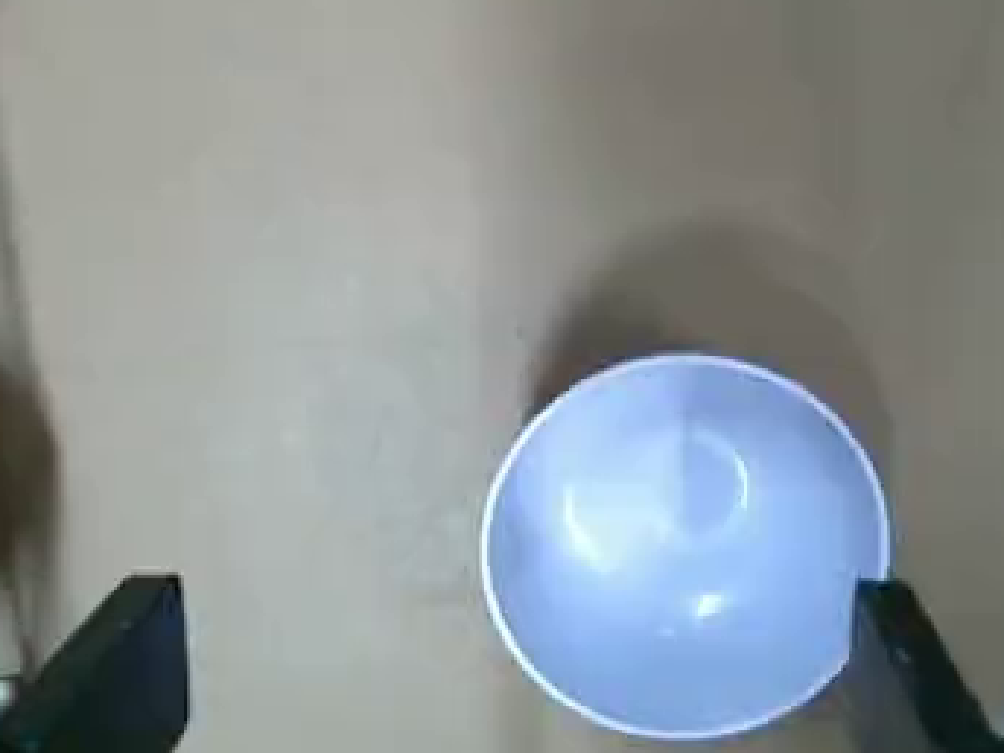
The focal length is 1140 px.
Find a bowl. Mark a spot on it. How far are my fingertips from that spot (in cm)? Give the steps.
Where the fingertips would meet: pixel (526, 599), depth ≈ 15.6 cm
Bowl: pixel (687, 520), depth ≈ 41.5 cm
Ahead = object depth - fingertip depth = 41.5 - 15.6 = 25.9 cm
Right of the fingertips ≈ 4.5 cm
Down from the fingertips ≈ 5.5 cm
Total distance = √(ahead² + right² + down²) = √(25.9² + 4.5² + 5.5²) = 26.9 cm
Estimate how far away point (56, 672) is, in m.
0.114
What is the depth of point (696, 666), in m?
0.405
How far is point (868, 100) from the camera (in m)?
0.406
